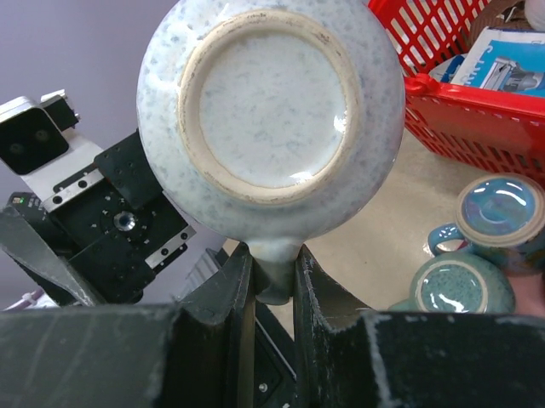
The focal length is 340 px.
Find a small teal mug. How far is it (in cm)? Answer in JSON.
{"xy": [500, 208], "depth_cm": 33.3}
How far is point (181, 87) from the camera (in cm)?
9.3
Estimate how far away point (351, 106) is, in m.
0.10
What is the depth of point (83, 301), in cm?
18.4
